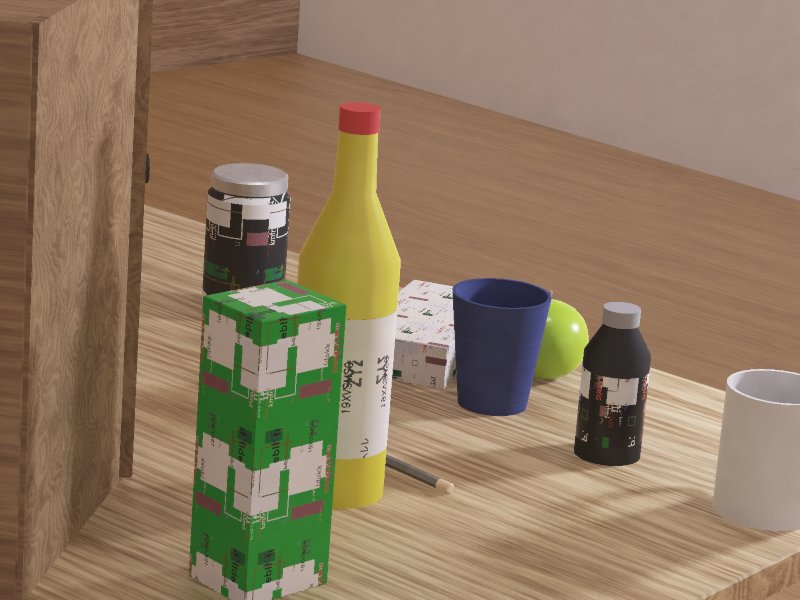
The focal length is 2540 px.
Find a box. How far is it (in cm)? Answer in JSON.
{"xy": [266, 440], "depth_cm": 169.8}
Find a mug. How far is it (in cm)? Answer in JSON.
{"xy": [760, 451], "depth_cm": 191.3}
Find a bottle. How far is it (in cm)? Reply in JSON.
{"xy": [613, 389], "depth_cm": 201.6}
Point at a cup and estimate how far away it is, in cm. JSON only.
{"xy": [497, 342], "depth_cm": 209.7}
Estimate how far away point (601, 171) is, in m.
5.34
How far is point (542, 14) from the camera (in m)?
5.64
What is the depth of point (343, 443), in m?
1.89
